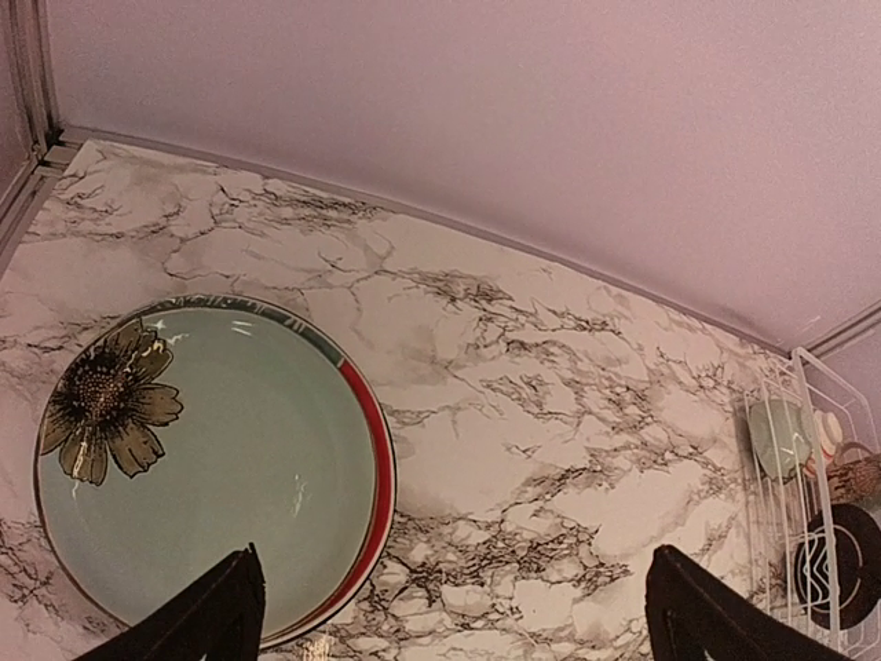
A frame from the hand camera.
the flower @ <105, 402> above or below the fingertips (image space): above
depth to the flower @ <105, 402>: 21.6 cm
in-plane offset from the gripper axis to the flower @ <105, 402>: left 19.9 cm, down 3.6 cm
